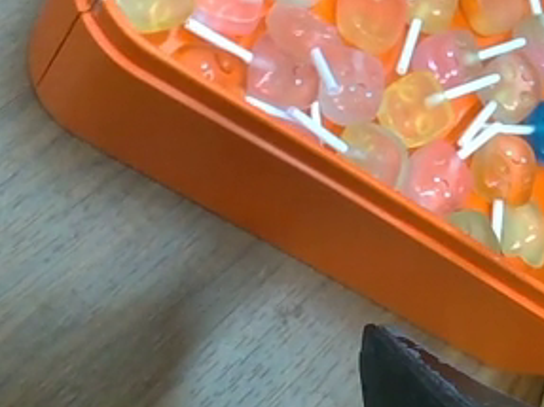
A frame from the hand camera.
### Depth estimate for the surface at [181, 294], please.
Looks like 18.7 centimetres.

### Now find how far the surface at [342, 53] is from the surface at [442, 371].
About 12.1 centimetres, straight-line.

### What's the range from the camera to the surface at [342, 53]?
Around 21.5 centimetres.

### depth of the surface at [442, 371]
Depth: 11.6 centimetres.

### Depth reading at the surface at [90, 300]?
I'd say 17.7 centimetres.

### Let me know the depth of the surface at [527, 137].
Roughly 23.8 centimetres.

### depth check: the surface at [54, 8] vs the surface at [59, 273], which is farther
The surface at [59, 273], by depth.

